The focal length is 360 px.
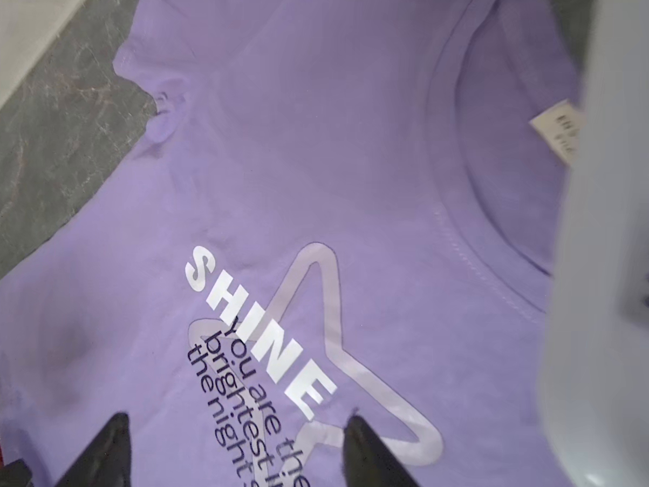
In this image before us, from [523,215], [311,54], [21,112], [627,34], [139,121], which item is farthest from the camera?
[21,112]

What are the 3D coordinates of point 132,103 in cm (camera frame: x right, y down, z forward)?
(-17.5, -12.1, 29.7)

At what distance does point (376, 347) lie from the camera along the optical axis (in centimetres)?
23.8

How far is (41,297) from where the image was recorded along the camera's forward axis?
0.356m

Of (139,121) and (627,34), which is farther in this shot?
(139,121)

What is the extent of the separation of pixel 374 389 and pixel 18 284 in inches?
16.52

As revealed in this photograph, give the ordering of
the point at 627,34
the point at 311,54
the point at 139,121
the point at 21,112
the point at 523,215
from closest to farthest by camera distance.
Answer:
the point at 627,34
the point at 523,215
the point at 311,54
the point at 139,121
the point at 21,112

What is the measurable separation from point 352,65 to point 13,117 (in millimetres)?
417

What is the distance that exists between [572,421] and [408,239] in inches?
4.90

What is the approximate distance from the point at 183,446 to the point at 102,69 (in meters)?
0.334

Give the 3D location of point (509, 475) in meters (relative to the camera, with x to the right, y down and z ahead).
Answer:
(0.090, 0.110, 0.220)

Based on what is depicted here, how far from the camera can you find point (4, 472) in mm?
212

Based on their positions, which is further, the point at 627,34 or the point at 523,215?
the point at 523,215

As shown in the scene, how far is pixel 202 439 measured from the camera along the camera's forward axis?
285mm

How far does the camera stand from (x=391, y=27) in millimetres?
227

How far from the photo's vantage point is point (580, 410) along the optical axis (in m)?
0.114

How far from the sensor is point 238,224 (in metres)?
0.266

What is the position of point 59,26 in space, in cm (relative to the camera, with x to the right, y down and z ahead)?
(-28.6, -22.3, 33.1)

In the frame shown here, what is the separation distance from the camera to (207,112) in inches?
10.70

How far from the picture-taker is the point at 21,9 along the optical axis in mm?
315

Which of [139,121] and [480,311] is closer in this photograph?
[480,311]

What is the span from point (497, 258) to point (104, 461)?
0.201m

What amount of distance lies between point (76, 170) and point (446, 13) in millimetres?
344
